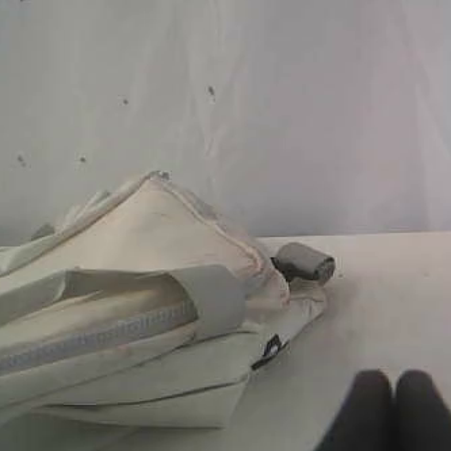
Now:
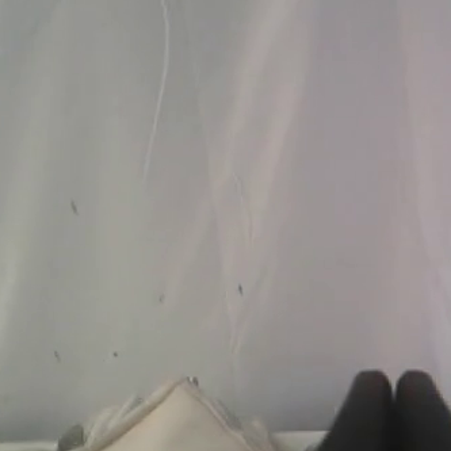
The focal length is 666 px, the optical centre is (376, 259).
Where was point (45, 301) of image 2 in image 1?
[1, 100]
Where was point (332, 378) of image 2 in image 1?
[313, 190]
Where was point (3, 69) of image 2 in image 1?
out of view
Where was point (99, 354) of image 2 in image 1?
[66, 159]
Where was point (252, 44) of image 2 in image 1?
out of view
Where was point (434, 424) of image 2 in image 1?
on the gripper
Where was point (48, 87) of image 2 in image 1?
out of view
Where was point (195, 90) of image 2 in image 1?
out of view
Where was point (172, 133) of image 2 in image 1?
out of view
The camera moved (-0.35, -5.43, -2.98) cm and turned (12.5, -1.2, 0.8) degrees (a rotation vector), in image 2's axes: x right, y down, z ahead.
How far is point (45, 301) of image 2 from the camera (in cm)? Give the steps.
Same point in image 1: (1, 100)
Lens distortion: too large to triangulate
Depth by eye ~ 80.0 cm
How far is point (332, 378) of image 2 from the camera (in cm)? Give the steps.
Same point in image 1: (313, 190)
Lens distortion: small
Corrected for the turn = (313, 190) rotated by (-12.5, 1.2, -0.8) degrees = (327, 337)
Disparity in y = 337 - 378 = -41 px
Pixels from centre = 337 - 259 = 78 px
Depth = (focal length * move down - pixels from centre * move ahead) / disparity = (666 * (-5.43) - 78 * (-2.98)) / (-41) = (-3616.38 - (-232.44)) / (-41) = -3383.94 / (-41) = 82.5 cm
